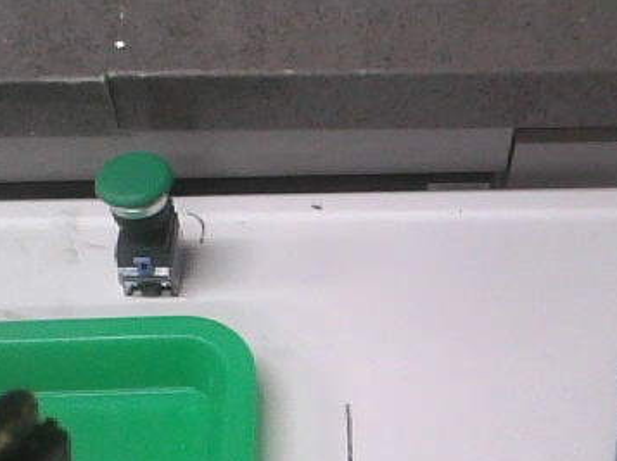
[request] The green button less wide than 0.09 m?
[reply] Yes.
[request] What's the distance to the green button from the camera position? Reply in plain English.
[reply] The green button sits about 0.418 m away.
